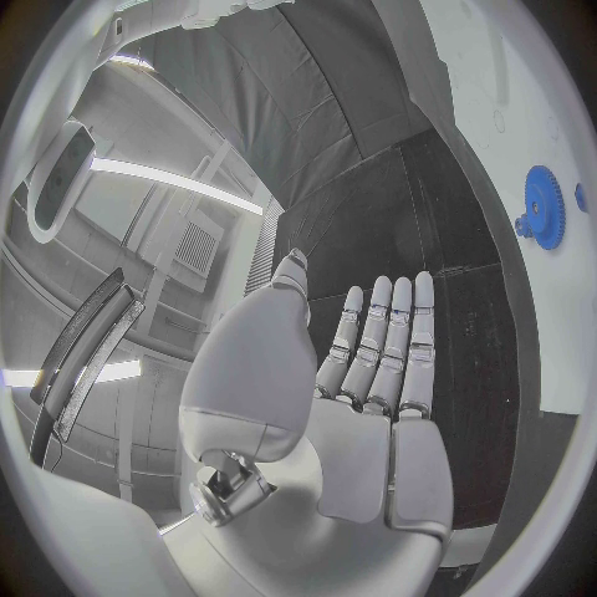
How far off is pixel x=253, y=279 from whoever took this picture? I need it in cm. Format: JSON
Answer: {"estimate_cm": 138.6}
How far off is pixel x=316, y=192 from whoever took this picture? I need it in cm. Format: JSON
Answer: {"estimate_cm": 108.5}
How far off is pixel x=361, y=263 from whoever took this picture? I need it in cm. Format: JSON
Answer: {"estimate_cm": 74.1}
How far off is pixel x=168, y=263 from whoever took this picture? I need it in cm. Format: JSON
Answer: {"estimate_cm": 141.6}
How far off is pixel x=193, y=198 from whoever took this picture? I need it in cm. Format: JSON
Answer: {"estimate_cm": 158.9}
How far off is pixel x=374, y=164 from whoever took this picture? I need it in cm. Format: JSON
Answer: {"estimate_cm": 79.6}
